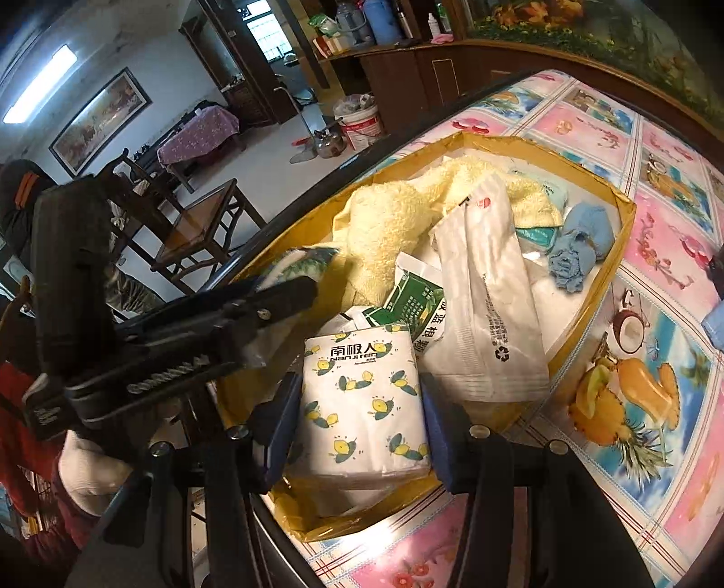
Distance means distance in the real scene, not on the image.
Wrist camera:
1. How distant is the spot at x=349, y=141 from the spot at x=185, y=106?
~3.49 m
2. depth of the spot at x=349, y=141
~1.76 m
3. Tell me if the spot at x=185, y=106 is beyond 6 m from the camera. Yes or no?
no
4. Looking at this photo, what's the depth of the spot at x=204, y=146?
~2.56 m
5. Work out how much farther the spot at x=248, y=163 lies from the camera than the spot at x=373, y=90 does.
~1.16 m
